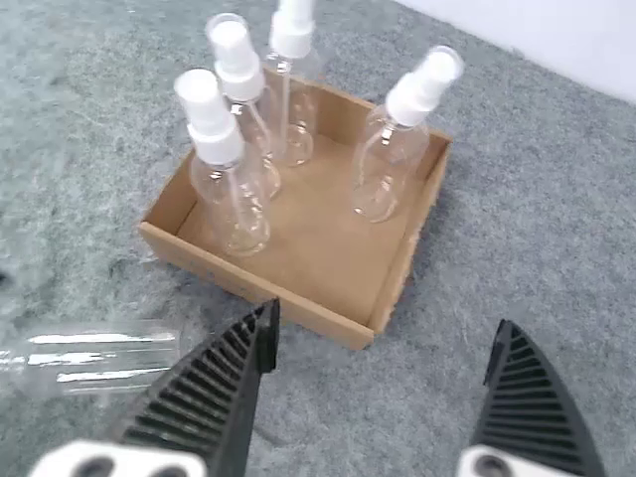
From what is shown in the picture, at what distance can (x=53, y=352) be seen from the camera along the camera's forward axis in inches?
11.07

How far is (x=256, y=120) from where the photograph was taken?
0.269 metres

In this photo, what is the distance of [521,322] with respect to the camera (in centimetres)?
31.7

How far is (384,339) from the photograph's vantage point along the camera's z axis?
0.304 meters

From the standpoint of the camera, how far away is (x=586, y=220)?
0.359m

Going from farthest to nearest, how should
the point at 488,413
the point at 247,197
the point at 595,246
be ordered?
the point at 595,246, the point at 247,197, the point at 488,413

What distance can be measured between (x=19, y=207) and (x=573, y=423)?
14.23 inches

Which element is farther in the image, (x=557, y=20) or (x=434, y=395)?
(x=557, y=20)

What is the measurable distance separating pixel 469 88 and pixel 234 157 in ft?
0.912

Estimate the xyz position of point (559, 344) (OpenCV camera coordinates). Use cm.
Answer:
(16.1, 7.3, 31.2)

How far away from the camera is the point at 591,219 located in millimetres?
360

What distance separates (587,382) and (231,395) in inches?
11.51

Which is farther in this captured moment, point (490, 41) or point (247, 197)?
point (490, 41)

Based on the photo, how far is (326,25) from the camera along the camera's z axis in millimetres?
429

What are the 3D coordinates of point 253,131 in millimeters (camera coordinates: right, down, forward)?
(-46, -67, 278)

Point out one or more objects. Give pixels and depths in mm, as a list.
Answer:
- box [230,273]: 260 mm

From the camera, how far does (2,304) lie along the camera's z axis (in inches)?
11.44

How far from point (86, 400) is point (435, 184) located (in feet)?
0.843
